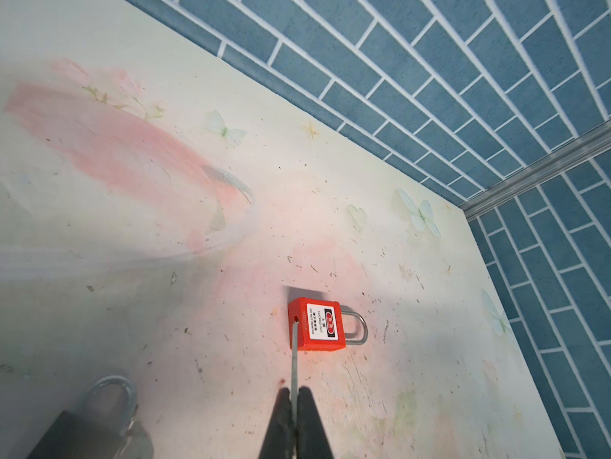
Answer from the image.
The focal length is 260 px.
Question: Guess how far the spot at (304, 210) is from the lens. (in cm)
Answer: 29.9 centimeters

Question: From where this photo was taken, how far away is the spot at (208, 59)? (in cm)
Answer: 32.3 centimeters

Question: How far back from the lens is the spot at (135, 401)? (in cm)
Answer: 13.5 centimeters

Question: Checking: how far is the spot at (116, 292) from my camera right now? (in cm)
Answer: 15.6 centimeters

